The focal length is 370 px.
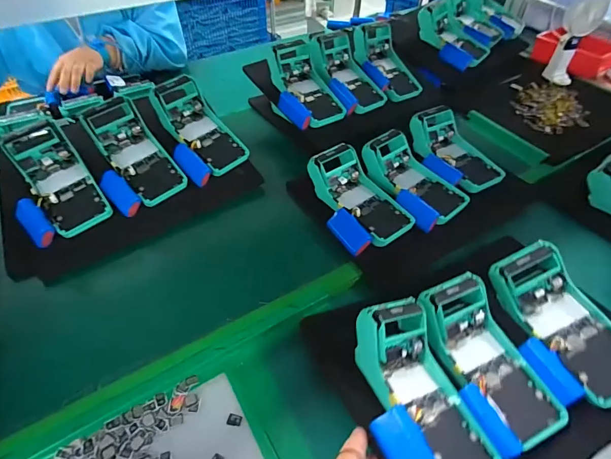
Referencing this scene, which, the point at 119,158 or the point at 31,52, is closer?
the point at 119,158

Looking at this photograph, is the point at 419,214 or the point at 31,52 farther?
the point at 31,52

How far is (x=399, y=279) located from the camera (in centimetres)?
48.5

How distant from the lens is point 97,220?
516 millimetres

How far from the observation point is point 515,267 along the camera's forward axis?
42.7 cm

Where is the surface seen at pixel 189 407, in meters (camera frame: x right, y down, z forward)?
(-0.125, 0.192, 0.395)

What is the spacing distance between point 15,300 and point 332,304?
471 millimetres

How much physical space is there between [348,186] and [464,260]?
0.682ft

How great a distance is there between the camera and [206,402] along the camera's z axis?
0.399 meters

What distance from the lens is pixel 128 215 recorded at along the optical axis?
0.524m

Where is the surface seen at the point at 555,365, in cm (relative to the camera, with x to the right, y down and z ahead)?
(26.7, 14.5, 39.0)

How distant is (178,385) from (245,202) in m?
0.301

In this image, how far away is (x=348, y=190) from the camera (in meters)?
0.589

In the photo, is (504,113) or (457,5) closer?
(504,113)

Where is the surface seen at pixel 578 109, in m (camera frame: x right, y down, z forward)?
(0.571, -0.250, 0.767)

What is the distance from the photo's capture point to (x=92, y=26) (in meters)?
0.809

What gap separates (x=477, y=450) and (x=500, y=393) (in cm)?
7.1

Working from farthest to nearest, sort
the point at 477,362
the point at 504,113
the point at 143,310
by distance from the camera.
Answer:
the point at 504,113
the point at 143,310
the point at 477,362

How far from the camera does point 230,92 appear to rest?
84.4cm

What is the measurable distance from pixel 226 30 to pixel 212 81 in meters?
1.664

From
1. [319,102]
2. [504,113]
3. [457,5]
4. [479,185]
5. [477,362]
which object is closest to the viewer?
[477,362]

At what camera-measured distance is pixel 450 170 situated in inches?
23.61

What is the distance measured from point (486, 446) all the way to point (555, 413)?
0.092 metres
